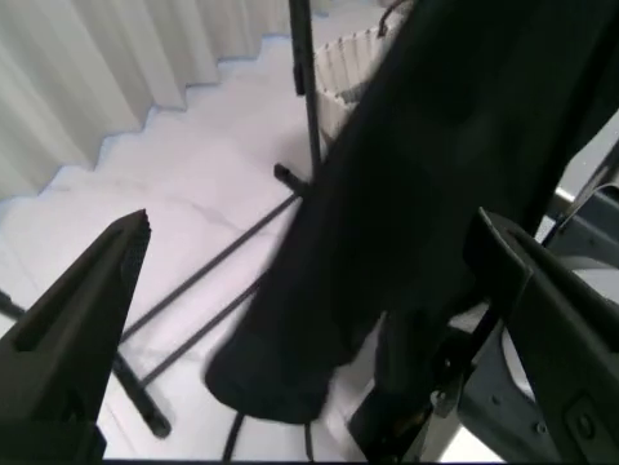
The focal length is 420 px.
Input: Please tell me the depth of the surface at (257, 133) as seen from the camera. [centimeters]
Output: From the viewpoint of this photo, the surface at (257, 133) is 143.6 centimeters away.
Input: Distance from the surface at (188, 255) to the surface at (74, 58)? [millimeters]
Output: Between the surface at (74, 58) and the surface at (188, 255), the distance is 676 millimeters.
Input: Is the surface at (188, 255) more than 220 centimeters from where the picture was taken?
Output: no
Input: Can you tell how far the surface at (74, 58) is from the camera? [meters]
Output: The distance between the lens and the surface at (74, 58) is 1.185 meters.
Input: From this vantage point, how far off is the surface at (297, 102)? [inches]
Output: The depth of the surface at (297, 102) is 59.1 inches.
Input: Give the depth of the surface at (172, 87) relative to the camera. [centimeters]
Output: The estimated depth of the surface at (172, 87) from the camera is 141.2 centimeters.
